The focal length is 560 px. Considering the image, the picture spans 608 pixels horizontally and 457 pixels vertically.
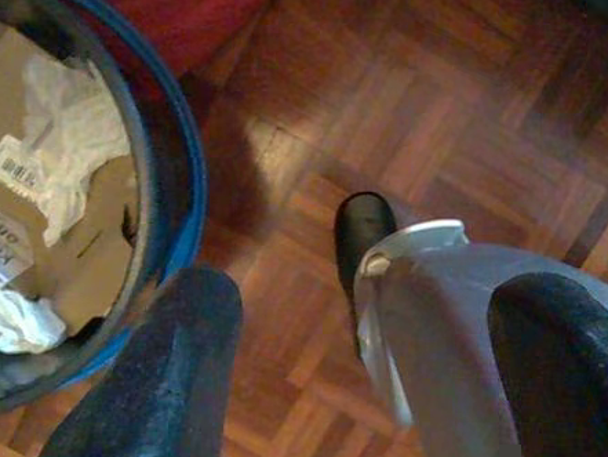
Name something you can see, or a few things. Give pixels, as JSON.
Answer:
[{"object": "blue bin", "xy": [178, 199]}]

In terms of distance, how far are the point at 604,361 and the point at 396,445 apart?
62.6 centimetres

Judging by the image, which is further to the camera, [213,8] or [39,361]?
[213,8]

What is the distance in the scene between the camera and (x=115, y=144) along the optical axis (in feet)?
1.52

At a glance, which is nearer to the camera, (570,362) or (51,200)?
(570,362)

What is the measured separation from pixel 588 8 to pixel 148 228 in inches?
20.62

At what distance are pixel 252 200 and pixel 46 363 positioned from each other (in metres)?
0.28

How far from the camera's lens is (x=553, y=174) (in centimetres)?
60.9

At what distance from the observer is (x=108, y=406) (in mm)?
62

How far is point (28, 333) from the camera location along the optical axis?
0.44 metres

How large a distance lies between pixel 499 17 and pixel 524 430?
1.950 ft

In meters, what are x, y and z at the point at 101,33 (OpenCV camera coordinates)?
(-0.146, -0.140, 0.413)

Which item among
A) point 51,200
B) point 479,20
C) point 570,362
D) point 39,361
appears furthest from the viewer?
point 479,20

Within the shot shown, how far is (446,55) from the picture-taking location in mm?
603

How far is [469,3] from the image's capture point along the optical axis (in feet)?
1.96

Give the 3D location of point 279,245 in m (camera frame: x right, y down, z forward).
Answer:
(-0.028, 0.020, 0.626)

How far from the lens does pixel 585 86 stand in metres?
0.60

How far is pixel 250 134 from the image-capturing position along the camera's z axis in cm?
61.5
